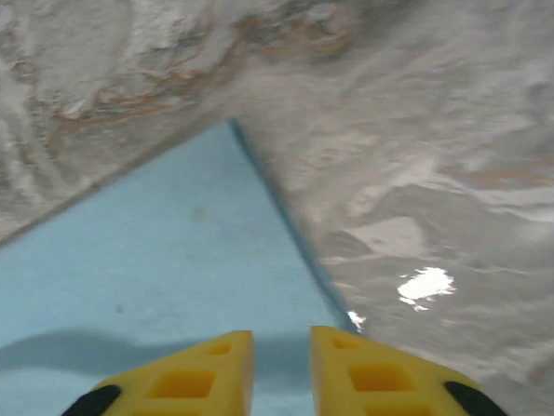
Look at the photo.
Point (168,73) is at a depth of 0.164 m.
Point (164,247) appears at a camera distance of 0.177 m.
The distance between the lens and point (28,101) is 0.170 m.
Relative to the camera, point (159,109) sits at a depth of 0.167 m.
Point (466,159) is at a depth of 0.162 m.
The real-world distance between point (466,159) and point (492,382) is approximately 0.112 m.
